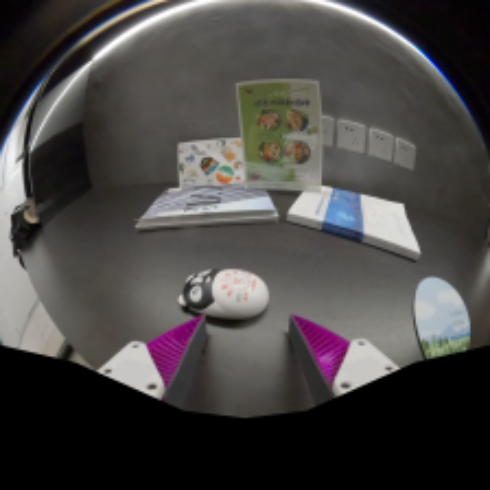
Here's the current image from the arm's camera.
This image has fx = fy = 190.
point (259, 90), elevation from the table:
29.4cm
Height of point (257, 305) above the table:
1.9cm
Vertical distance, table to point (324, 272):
0.0cm
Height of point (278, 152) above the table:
12.1cm
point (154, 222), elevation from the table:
1.5cm
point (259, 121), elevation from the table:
20.4cm
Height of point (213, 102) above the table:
28.1cm
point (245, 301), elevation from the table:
2.6cm
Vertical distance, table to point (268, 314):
0.0cm
